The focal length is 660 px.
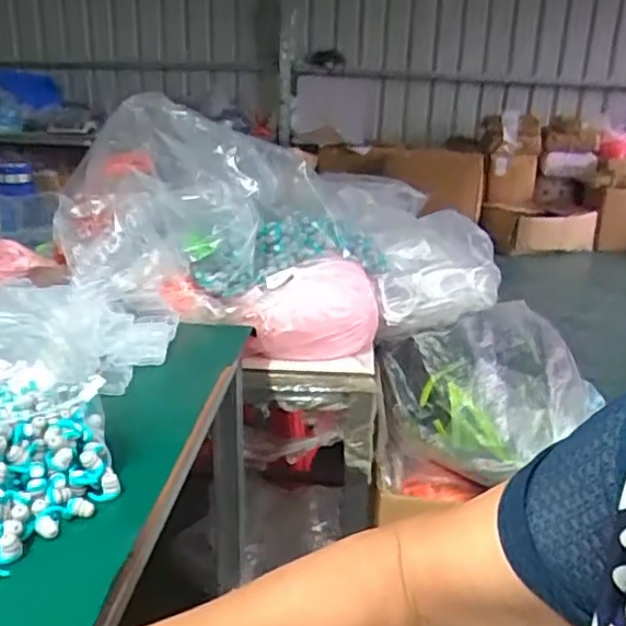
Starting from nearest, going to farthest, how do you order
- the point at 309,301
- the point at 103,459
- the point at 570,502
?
the point at 570,502 < the point at 103,459 < the point at 309,301

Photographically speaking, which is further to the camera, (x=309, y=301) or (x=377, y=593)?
(x=309, y=301)

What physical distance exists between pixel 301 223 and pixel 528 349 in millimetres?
422

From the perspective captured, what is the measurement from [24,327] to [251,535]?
2.535 ft

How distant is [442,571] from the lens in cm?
36.6

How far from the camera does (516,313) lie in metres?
1.11

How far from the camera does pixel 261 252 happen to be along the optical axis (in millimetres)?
1008

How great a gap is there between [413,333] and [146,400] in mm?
477

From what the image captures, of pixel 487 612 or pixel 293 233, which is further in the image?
pixel 293 233

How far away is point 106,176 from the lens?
103.5 centimetres

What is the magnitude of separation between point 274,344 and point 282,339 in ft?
0.05

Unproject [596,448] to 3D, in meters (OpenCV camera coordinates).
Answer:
(0.124, 0.059, 0.288)

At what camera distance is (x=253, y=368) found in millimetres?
959

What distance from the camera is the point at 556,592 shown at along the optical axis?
11.86 inches

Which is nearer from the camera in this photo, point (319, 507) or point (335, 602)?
point (335, 602)

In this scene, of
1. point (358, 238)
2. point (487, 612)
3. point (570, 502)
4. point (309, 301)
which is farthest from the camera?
point (358, 238)

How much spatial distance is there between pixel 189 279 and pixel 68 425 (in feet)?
1.27

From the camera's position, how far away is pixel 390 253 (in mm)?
1124

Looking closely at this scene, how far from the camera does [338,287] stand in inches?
38.48

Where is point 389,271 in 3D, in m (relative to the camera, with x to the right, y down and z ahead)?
(0.127, -0.068, 1.098)

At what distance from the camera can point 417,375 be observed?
3.412 ft

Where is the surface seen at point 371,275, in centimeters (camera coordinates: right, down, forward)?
(9.4, -6.1, 106.2)

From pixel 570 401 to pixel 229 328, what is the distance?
574 millimetres
